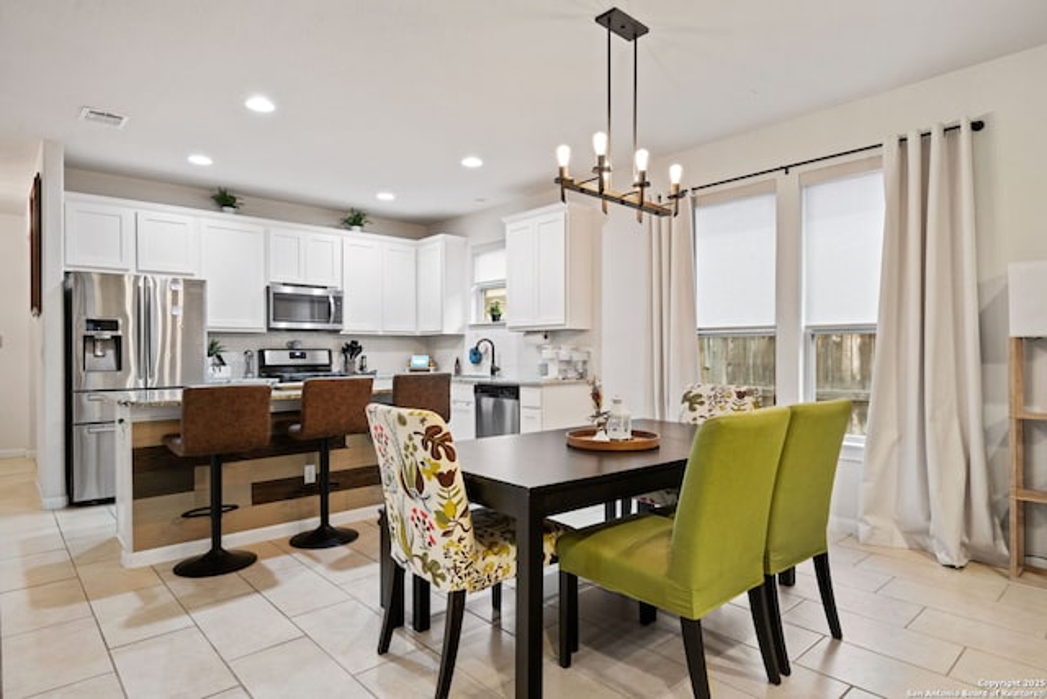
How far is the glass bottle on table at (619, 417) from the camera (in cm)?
256.4
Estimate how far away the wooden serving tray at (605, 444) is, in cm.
250.0
